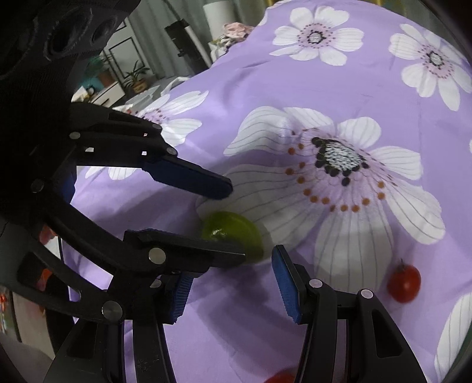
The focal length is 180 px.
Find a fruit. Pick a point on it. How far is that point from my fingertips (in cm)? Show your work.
Where the fingertips would meet: pixel (236, 252), depth: about 12.9 cm
Fruit: pixel (233, 233), depth: about 11.8 cm
Ahead = object depth - fingertip depth = 11.8 - 12.9 = -1.1 cm
Right of the fingertips: about -0.2 cm
Down from the fingertips: about -1.6 cm
Distance = sqrt(ahead^2 + right^2 + down^2) = sqrt((-1.1)^2 + (-0.2)^2 + (-1.6)^2) = 2.0 cm
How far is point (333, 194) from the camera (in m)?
0.131
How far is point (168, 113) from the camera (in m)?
0.267
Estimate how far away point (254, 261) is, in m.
0.127
